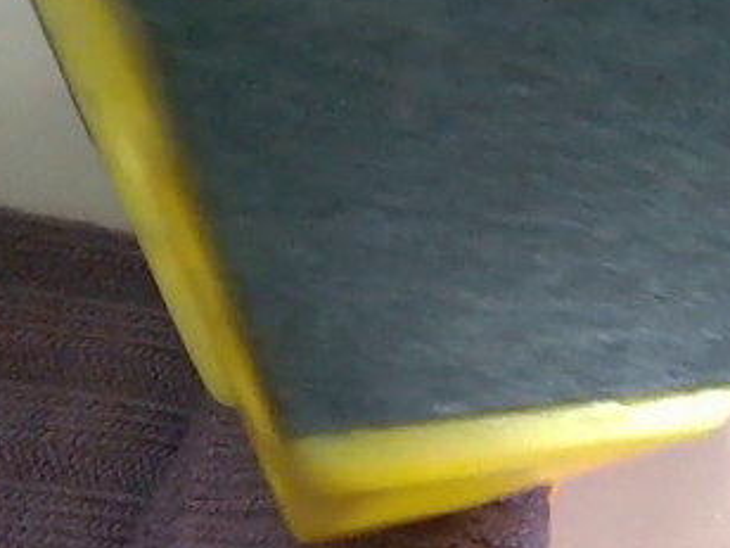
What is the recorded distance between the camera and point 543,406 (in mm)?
60

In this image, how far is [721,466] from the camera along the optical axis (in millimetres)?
158

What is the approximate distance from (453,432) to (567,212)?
16 millimetres

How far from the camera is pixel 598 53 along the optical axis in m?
0.049

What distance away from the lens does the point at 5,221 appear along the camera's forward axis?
12.3 centimetres

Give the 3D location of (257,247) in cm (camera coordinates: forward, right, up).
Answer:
(5.0, -0.6, 0.1)

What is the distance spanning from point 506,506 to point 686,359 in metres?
0.039

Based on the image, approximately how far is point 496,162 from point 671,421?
2.6 centimetres

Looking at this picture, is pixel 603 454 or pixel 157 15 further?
pixel 603 454

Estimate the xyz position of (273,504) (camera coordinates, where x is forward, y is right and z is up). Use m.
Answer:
(0.100, -0.010, -0.025)

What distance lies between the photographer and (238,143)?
4.7 cm

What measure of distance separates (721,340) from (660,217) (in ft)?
0.040

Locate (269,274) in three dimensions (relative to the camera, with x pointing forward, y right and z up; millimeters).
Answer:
(51, -5, 0)

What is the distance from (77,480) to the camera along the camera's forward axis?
11.1 cm

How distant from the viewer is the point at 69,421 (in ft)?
0.372

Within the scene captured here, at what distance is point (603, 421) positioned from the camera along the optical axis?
0.062 meters

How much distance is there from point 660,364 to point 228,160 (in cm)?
3.2

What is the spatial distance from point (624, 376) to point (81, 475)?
7.4 centimetres

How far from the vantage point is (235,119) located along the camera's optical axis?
46 millimetres
